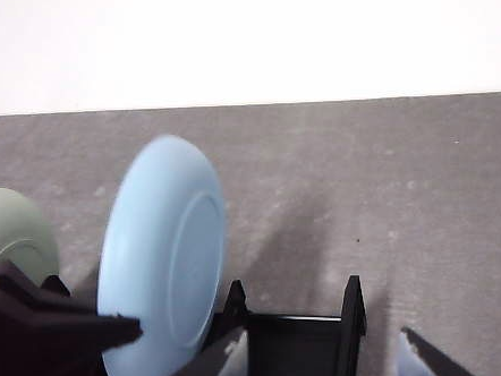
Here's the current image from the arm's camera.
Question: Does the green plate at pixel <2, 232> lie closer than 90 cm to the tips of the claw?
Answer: yep

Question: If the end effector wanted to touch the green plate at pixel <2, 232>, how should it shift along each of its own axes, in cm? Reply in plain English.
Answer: You'd move 25.8 cm to the left, 7.1 cm down and 27.5 cm forward.

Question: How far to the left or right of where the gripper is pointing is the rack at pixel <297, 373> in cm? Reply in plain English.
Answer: About 2.3 cm to the left.

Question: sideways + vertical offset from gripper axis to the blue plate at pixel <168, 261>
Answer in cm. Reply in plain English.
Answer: To center the blue plate at pixel <168, 261> on the tool axis, the gripper moves 10.0 cm to the left and 6.0 cm down.

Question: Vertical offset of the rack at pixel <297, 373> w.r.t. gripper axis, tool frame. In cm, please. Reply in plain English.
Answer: Roughly 20.9 cm down.

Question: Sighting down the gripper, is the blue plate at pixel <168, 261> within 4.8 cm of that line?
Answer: nope

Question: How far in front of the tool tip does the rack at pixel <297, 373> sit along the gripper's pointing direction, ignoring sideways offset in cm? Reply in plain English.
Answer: 27.7 cm or so.

